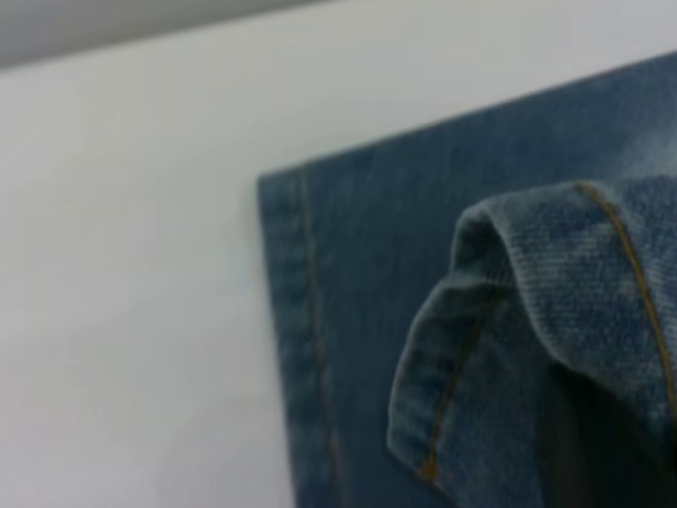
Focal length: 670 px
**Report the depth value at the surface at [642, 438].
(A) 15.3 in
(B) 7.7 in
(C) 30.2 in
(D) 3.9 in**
D

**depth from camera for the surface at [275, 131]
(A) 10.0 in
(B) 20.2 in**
A

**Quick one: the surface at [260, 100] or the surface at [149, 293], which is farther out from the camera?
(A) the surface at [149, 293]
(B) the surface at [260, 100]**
B

